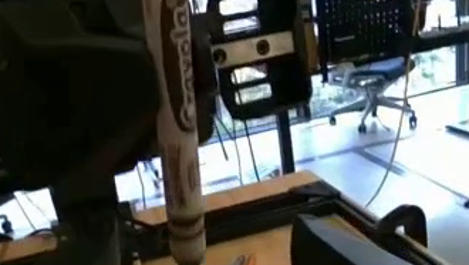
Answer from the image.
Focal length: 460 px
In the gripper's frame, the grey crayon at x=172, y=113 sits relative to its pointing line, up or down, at 31 millimeters up.
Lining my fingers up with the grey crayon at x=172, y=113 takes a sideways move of 10 millimeters left.
